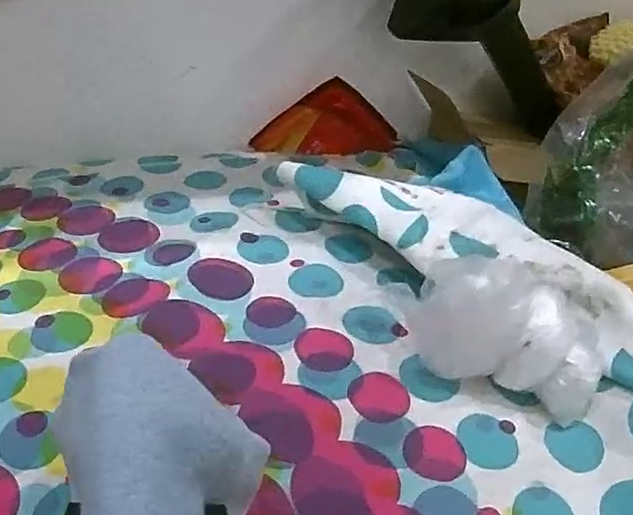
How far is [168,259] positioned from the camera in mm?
251

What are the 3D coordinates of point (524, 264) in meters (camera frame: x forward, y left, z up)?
(0.202, -0.077, 0.000)

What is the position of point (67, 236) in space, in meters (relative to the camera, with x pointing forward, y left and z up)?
(0.262, 0.121, 0.013)

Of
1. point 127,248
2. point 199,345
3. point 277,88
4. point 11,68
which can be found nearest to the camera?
point 199,345

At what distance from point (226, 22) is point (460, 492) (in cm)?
28.0

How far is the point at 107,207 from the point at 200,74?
0.107m

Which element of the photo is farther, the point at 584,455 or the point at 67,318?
the point at 67,318

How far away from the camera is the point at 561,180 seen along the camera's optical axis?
311 millimetres

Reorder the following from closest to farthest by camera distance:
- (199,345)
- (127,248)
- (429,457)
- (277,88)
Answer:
(429,457)
(199,345)
(127,248)
(277,88)

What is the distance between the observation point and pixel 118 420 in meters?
0.099

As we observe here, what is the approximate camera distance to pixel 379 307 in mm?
240

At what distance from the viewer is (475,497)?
165 millimetres

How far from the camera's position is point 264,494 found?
15.5 centimetres

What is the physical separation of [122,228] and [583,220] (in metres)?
0.242

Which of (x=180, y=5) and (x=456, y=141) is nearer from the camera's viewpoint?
(x=180, y=5)

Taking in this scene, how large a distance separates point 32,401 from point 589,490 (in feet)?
0.648

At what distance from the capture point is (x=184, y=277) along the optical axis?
24.0 cm

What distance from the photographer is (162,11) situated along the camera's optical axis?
308 millimetres

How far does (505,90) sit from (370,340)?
0.858 ft

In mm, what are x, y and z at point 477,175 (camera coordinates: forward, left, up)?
(327, -96, 50)

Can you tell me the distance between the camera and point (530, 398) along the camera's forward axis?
0.207m

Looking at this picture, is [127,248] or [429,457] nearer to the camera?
[429,457]

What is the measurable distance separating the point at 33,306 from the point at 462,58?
31.6 centimetres
